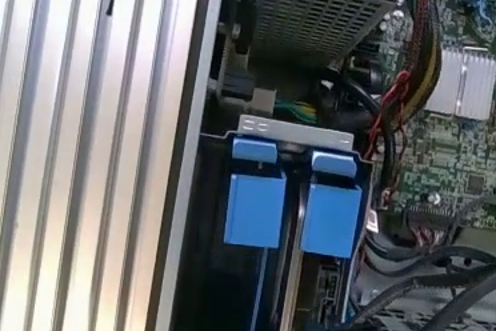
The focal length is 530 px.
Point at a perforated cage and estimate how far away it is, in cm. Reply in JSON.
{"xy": [312, 24], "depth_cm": 23.8}
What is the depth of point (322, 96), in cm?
30.5
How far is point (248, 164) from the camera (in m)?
0.201
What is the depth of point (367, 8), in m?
0.210
